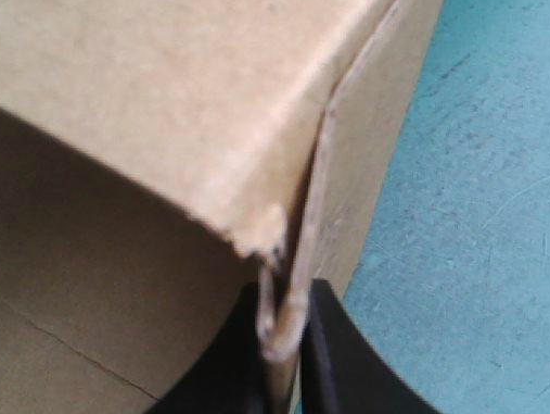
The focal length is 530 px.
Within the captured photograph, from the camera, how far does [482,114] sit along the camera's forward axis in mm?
295

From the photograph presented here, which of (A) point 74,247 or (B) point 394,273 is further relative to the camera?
(B) point 394,273

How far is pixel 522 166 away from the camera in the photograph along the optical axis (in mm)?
282

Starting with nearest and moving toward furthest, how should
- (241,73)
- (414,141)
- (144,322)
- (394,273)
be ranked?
(241,73) → (144,322) → (394,273) → (414,141)

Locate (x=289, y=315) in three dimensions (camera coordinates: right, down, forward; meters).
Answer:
(0.002, 0.019, 0.094)

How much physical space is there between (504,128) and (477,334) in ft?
0.376

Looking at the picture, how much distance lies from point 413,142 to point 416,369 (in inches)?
4.58

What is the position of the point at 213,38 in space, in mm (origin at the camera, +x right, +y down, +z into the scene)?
(-10, -27, 85)

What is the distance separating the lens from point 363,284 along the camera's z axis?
0.254 m

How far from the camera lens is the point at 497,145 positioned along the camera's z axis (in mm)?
287

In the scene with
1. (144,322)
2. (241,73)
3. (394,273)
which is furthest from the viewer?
(394,273)

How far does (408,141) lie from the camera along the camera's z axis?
0.942ft

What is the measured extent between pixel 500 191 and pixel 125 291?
0.189m

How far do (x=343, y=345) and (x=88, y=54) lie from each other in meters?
0.062

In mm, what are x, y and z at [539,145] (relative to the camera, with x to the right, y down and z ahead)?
(142, -33, 287)

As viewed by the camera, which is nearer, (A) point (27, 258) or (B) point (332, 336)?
(B) point (332, 336)

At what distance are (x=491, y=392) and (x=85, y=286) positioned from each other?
0.582 ft

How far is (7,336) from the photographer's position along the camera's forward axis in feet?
0.742

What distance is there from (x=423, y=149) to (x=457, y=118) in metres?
0.029

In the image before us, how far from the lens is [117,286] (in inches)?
8.64

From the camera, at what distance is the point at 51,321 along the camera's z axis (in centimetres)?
22.4

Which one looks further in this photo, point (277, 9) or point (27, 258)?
point (27, 258)

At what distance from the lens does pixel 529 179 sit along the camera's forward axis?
0.914 ft
